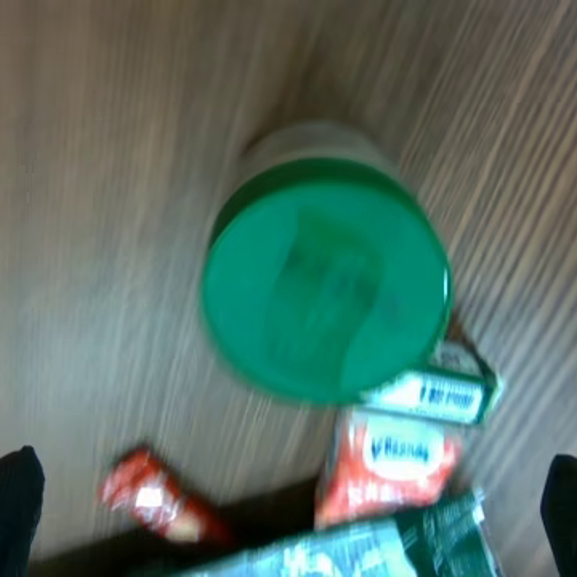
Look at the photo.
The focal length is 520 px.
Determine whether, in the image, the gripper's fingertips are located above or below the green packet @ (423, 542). above
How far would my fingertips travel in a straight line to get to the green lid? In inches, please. 2.0 inches
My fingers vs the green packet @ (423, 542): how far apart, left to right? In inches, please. right by 2.4 inches
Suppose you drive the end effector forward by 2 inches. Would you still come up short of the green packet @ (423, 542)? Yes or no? yes
